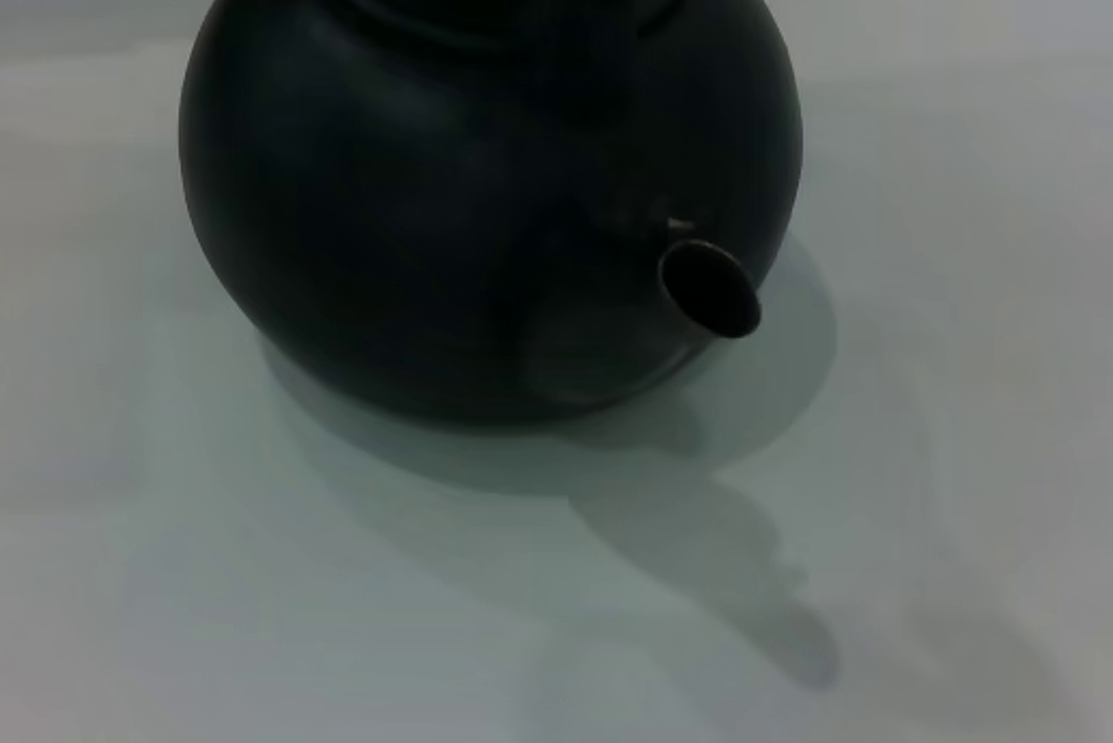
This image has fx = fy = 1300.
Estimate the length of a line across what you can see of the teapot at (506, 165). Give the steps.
Actual span ≈ 11.9 cm
Edge pixels: (184, 165), (799, 165)
Span in the image = 799 − 184 = 615 px
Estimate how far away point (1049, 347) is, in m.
0.298
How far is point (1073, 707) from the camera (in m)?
0.238
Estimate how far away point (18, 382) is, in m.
0.282
